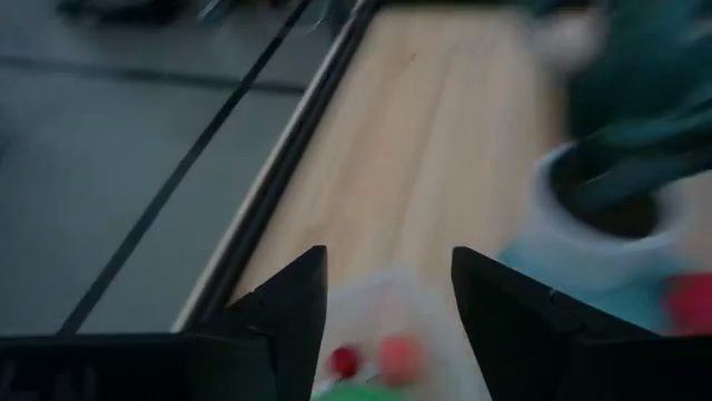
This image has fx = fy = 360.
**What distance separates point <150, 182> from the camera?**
158.5 cm

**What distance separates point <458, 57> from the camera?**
47.2 cm

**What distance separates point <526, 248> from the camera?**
28.6 cm

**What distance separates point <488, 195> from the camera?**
34.2 cm

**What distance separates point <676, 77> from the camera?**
18.5 cm

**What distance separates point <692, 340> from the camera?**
3.8 cm

